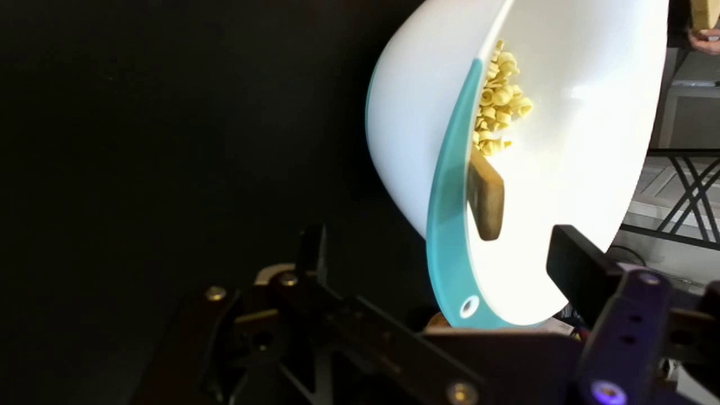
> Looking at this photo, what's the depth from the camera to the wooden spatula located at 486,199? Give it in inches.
Approximately 6.2in.
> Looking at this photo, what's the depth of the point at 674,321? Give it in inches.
Approximately 4.5in.
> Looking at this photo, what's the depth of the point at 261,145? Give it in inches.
Approximately 11.8in.
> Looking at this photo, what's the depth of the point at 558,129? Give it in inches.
Approximately 16.5in.
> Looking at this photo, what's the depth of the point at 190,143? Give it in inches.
Approximately 10.5in.
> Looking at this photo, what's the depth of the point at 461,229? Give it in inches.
Approximately 8.4in.
